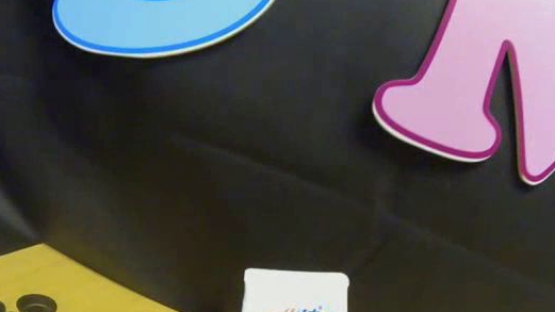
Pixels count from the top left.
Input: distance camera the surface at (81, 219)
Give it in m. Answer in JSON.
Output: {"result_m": 0.37}
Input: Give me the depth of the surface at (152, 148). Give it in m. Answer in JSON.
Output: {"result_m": 0.33}
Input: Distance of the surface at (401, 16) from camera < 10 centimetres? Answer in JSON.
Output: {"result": false}
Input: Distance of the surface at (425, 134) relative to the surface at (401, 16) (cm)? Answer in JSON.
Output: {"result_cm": 12}
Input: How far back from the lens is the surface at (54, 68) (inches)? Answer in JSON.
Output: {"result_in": 13}
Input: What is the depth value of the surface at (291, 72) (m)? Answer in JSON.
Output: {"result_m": 0.29}
